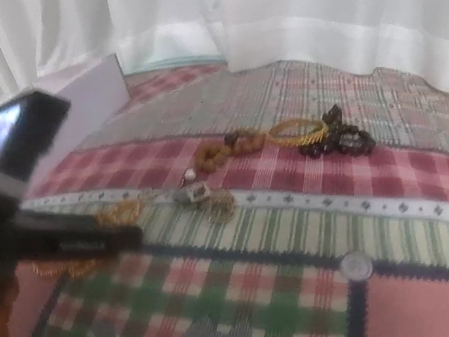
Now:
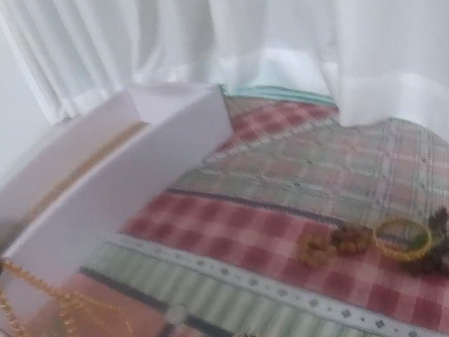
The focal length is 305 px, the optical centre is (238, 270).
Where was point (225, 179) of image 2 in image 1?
[123, 131]
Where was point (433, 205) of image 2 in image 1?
[326, 108]
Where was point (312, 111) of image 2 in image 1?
[203, 69]
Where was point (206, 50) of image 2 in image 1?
[104, 36]
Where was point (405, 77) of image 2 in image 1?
[288, 20]
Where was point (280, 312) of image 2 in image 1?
[182, 212]
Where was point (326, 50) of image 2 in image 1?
[212, 11]
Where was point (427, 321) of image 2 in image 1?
[340, 189]
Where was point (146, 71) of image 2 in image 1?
[49, 66]
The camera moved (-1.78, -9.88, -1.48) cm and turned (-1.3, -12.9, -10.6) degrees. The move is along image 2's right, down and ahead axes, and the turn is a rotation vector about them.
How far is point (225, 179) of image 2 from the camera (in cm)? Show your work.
In image 1: (123, 131)
Lens distortion: too large to triangulate
Estimated depth: about 41.4 cm
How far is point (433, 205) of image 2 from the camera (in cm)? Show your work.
In image 1: (326, 108)
Lens distortion: too large to triangulate
Estimated depth: about 30.2 cm
